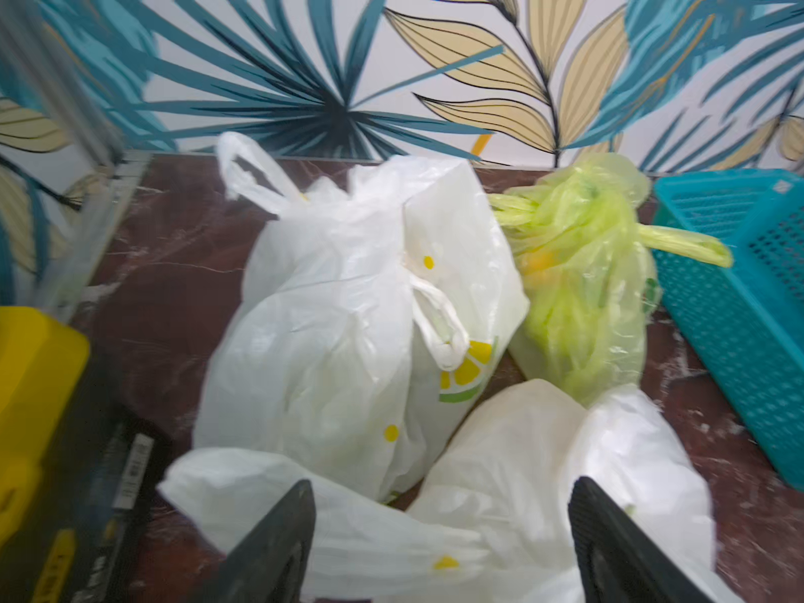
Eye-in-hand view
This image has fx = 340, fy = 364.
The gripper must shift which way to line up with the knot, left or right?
right
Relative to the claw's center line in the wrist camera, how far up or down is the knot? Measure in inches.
up 0.3
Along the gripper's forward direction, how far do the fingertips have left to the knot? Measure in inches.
9.8
